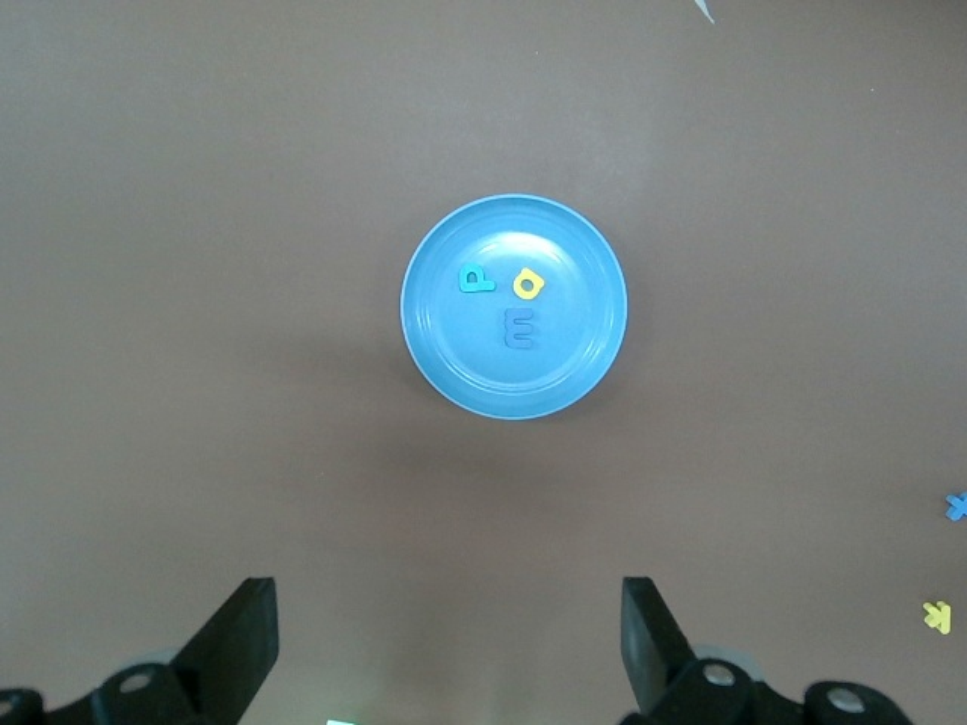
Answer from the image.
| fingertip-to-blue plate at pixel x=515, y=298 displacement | Right: 0.03 metres, then up: 0.09 metres, then forward: 0.37 metres |
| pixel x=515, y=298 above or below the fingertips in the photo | Above |
